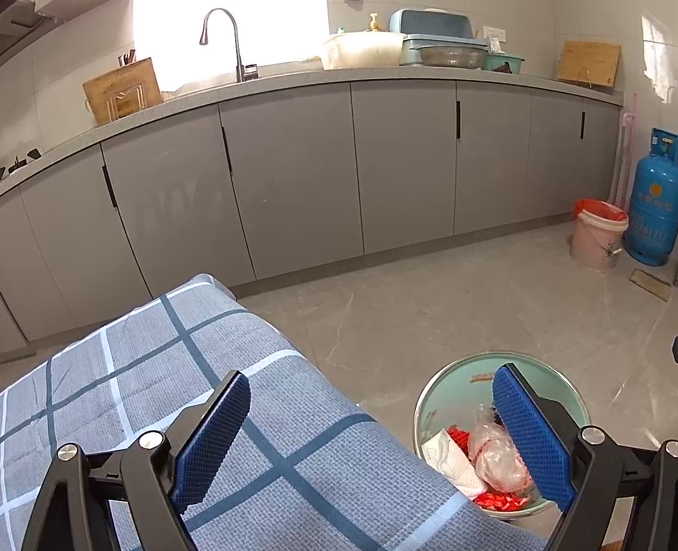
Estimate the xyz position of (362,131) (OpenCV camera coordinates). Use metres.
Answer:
(0.073, -0.479, 1.033)

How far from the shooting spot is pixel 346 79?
922 mm

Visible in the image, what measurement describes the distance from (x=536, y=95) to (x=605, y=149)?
692 millimetres

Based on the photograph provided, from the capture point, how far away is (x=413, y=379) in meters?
0.856

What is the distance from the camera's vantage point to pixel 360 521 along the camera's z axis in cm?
17.0

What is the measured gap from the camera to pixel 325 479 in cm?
20.0

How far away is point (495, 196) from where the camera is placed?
50.90 inches

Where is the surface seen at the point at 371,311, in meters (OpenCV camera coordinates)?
(0.109, 0.121, 1.118)

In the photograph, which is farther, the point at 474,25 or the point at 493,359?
the point at 474,25

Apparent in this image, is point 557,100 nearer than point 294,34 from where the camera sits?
Yes

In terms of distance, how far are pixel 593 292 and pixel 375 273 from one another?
2.936 ft

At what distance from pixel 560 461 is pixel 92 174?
4.064ft

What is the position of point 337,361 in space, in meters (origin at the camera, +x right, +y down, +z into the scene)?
(-0.008, 0.250, 0.949)

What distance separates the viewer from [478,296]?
1.111 meters

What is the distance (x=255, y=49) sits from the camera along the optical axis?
4.039ft

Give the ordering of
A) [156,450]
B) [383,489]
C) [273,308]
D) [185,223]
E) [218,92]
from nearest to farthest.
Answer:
[156,450], [383,489], [218,92], [185,223], [273,308]

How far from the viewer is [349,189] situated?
3.705 ft

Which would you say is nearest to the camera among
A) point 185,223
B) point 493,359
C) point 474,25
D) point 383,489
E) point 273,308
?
point 383,489

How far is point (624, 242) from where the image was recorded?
1215 millimetres

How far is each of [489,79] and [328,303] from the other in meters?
1.050

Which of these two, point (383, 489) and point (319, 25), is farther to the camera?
point (319, 25)

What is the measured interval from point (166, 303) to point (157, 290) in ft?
2.746

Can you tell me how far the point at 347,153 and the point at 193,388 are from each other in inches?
37.29
